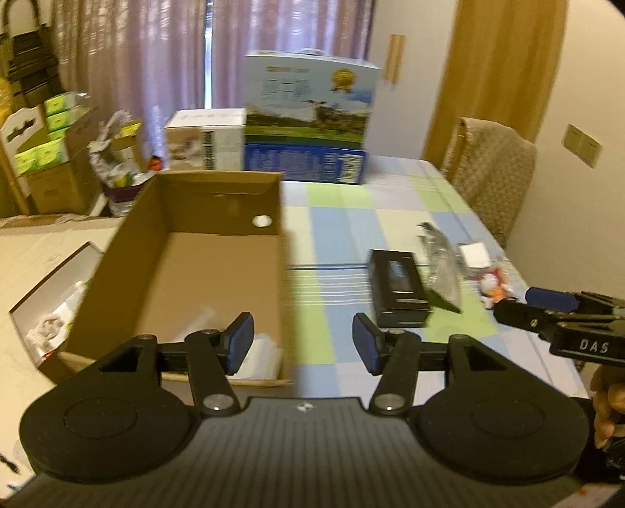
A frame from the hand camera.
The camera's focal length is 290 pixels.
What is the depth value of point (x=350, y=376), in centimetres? 34.2
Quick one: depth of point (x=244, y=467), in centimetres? 4.0
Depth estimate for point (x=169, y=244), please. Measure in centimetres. 47.8
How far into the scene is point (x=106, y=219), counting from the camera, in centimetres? 91.0
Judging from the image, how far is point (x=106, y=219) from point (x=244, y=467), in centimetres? 114.5
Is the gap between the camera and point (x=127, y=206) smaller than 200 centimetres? Yes
